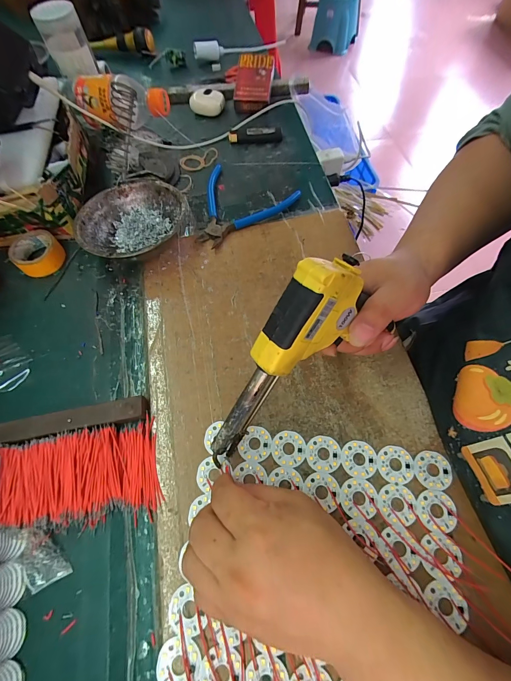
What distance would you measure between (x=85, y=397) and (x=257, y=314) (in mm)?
193

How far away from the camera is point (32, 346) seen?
32.8cm

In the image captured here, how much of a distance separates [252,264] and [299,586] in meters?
0.301

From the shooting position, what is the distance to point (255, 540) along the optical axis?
174mm

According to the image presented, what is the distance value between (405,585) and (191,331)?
0.925ft

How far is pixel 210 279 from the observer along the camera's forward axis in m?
0.356

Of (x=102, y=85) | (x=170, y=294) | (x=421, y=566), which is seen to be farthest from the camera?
(x=102, y=85)

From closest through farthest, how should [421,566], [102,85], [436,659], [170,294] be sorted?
1. [436,659]
2. [421,566]
3. [170,294]
4. [102,85]

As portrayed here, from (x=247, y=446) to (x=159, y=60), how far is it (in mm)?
714

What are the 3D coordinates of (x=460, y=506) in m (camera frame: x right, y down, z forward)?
(0.167, 0.135, 0.248)

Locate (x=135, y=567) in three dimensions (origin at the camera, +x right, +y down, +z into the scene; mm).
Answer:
(-95, 180, 242)

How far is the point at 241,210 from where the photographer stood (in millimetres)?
409

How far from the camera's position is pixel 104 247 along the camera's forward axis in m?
0.371

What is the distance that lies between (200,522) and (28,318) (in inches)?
11.79

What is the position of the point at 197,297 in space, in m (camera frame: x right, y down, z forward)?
(-0.066, -0.048, 0.345)

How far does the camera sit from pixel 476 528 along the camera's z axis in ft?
0.787

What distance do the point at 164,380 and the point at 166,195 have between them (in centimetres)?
23.4

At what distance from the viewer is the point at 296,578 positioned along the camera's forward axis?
168 millimetres

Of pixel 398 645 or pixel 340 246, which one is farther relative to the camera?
pixel 340 246

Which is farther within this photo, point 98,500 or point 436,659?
point 98,500

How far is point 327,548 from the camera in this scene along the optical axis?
18.0 cm

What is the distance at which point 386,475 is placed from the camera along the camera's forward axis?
0.260 meters

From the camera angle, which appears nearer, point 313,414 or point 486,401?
point 486,401
